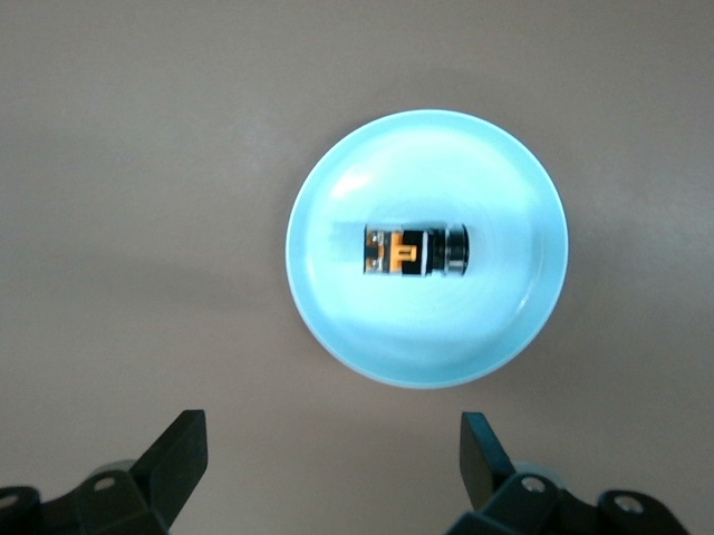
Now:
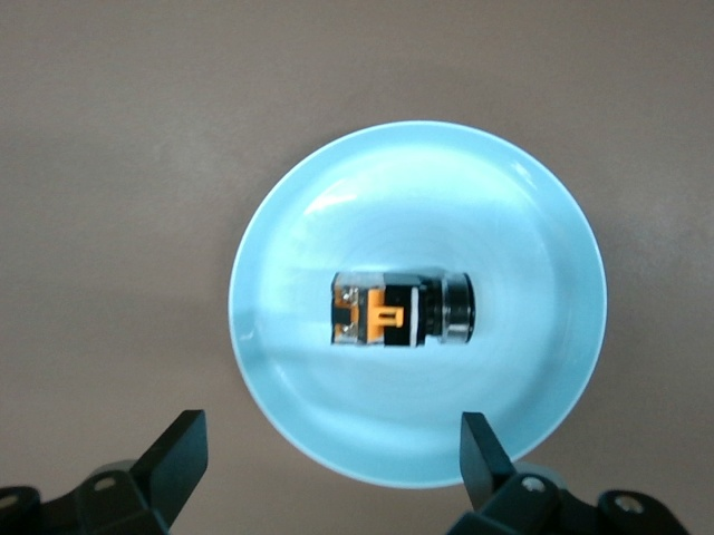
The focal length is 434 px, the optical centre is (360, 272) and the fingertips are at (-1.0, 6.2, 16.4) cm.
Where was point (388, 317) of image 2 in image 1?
[405, 253]
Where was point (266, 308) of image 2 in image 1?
[313, 250]
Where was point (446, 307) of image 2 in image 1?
[448, 248]
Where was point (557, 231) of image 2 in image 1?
[532, 195]
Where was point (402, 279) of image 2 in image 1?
[415, 227]
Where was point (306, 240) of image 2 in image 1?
[343, 199]
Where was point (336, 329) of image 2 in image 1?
[367, 262]
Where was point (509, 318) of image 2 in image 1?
[495, 259]
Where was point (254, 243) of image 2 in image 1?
[305, 200]
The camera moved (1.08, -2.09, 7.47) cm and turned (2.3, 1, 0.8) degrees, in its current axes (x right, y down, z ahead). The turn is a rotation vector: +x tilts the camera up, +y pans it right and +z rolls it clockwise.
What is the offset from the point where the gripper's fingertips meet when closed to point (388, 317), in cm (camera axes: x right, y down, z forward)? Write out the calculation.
Match in image 1: (405, 253)
Lens distortion: small
Corrected for the turn = (405, 253) rotated by (-2.3, -1, -0.8) degrees = (397, 270)
Shift in y = 270 - 317 = -47 px
Pixels from centre = 270 - 272 = -2 px
Depth = (focal length * move down - pixels from centre * move ahead) / shift = (434 * (-2.09) - (-2) * 7.47) / (-47) = (-907.06 - (-14.94)) / (-47) = -892.12 / (-47) = 19.0 cm
Right of the camera = (x - centre x) * depth / focal length = (388 - 360) * 19.0 / 434 = 1.2 cm
Down from the camera = (y - centre y) * depth / focal length = (317 - 272) * 19.0 / 434 = 2.0 cm
Offset = (right, down, depth) - fingertips = (1.2, 2.0, 19.0) - (-1.0, 6.2, 16.4) = (2.2, -4.2, 2.6) cm
Is that point where the fingertips would close? no
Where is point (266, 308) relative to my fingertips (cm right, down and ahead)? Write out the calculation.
Match in image 1: (313, 250)
Lens distortion: small
Corrected for the turn = (313, 250) rotated by (-2.3, -1, -0.8) degrees = (305, 268)
Shift in y = 268 - 308 = -40 px
Pixels from centre = 268 - 272 = -4 px
Depth = (focal length * move down - pixels from centre * move ahead) / shift = (434 * (-2.09) - (-4) * 7.47) / (-40) = (-907.06 - (-29.88)) / (-40) = -877.18 / (-40) = 21.9 cm
Right of the camera = (x - centre x) * depth / focal length = (266 - 360) * 21.9 / 434 = -4.7 cm
Down from the camera = (y - centre y) * depth / focal length = (308 - 272) * 21.9 / 434 = 1.8 cm
Offset = (right, down, depth) - fingertips = (-4.7, 1.8, 21.9) - (-1.0, 6.2, 16.4) = (-3.7, -4.4, 5.5) cm
Is that point where the fingertips would close? no
